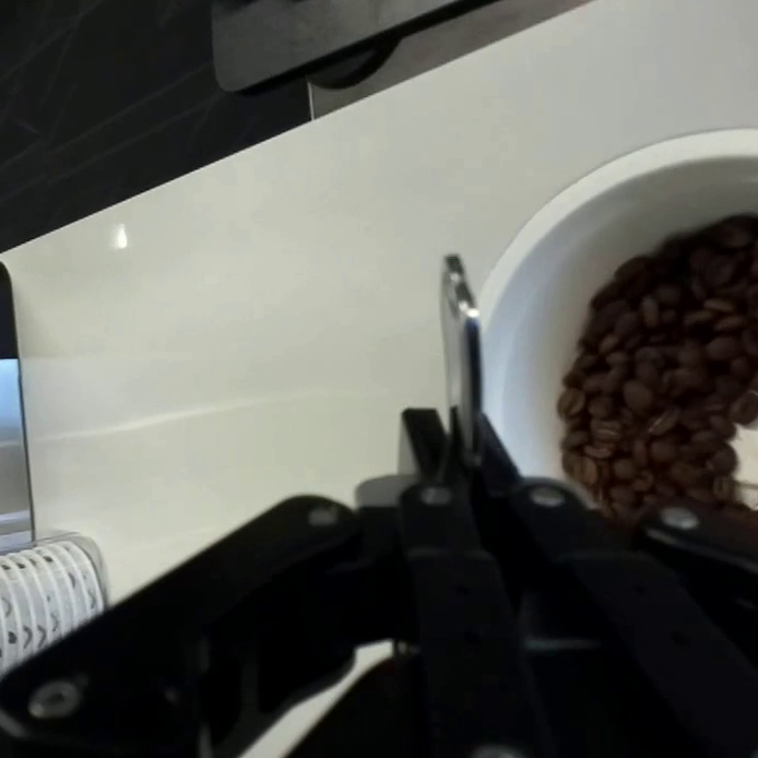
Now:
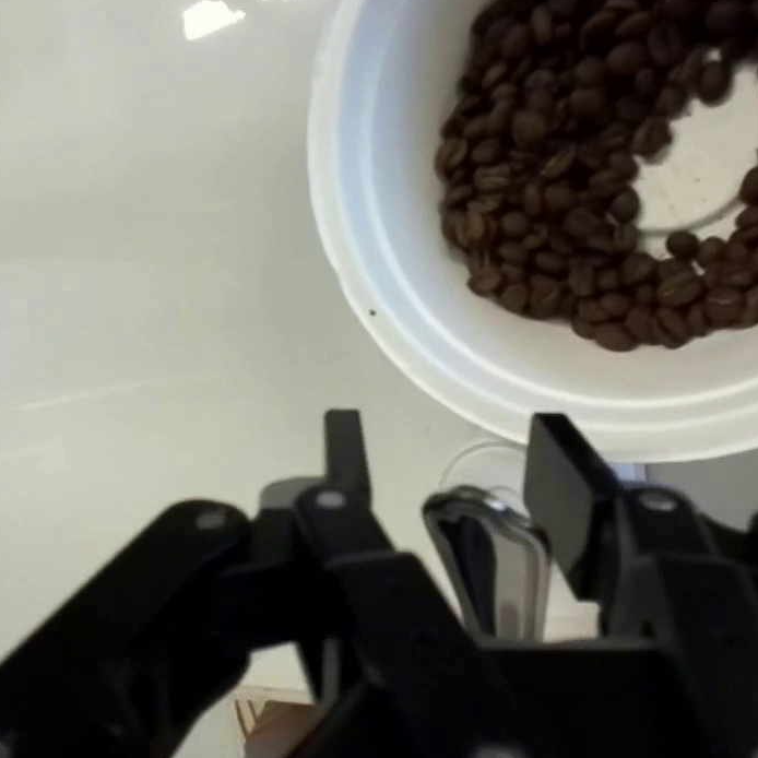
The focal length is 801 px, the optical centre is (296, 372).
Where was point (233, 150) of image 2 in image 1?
[386, 343]
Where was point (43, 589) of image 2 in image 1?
hidden
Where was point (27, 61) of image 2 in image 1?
[213, 238]
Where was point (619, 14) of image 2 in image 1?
[717, 315]
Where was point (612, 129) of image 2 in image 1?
[712, 398]
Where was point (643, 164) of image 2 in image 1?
[740, 428]
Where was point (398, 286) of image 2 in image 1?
hidden
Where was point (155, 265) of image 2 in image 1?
[317, 426]
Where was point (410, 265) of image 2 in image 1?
hidden
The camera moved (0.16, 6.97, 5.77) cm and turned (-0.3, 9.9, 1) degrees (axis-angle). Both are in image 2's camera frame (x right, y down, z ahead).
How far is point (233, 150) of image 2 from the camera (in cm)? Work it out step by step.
In image 1: (386, 343)
Lens distortion: small
With the camera's turn undone = (386, 343) rotated by (0.3, -9.9, -1) degrees = (247, 339)
Parallax in y = 339 - 150 = 189 px
Pixels from centre = 339 - 372 = -33 px
Depth = (focal length * move down - pixels from centre * move ahead) / parallax = (801 * 6.97 - (-33) * 5.77) / 189 = (5582.97 - (-190.41)) / 189 = 5773.38 / 189 = 30.5 cm
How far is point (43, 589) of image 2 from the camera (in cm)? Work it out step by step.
In image 1: hidden, so can't triangulate
Depth by eye: about 39.8 cm
